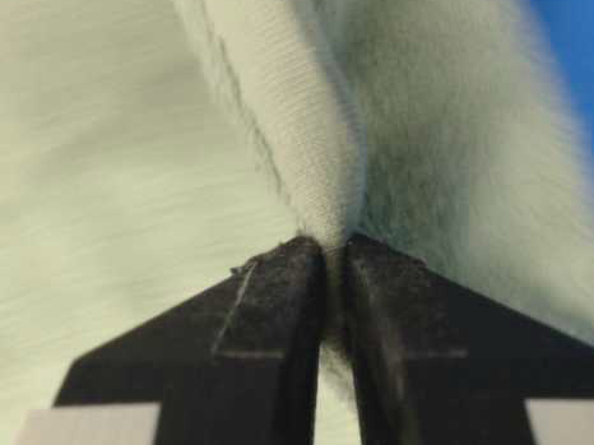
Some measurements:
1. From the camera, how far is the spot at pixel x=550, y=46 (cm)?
~24.9 cm
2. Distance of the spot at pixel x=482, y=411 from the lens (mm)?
~79 mm
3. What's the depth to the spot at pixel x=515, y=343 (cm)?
~9.2 cm
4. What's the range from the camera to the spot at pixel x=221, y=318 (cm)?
~10.2 cm
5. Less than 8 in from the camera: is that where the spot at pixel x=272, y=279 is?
yes
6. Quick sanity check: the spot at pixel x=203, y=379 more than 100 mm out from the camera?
no
